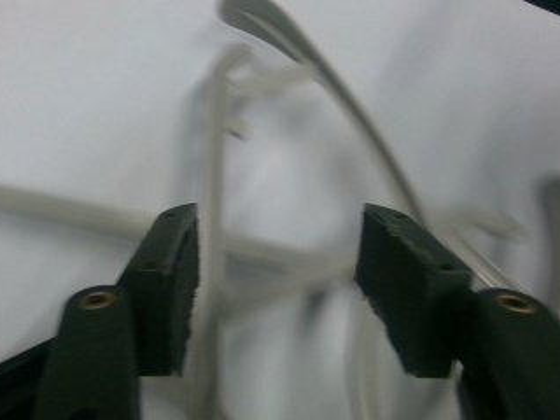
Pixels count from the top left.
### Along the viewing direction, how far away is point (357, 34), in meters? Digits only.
0.277

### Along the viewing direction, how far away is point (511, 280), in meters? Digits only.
0.208

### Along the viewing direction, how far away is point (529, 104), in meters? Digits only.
0.275

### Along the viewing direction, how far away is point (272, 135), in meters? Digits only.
0.221

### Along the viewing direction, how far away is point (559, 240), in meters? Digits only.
0.228

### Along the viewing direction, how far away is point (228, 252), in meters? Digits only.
0.183

